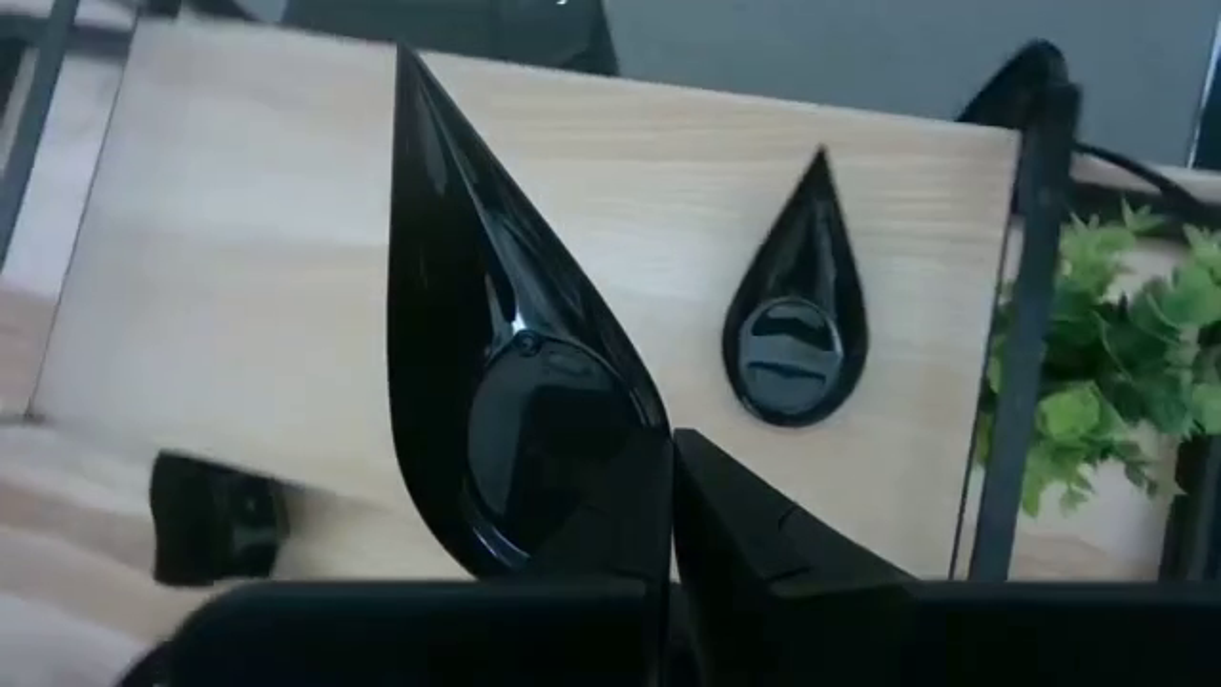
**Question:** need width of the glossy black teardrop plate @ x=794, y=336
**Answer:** about 4.4 cm

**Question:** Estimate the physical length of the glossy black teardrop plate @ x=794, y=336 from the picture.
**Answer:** about 8.7 cm

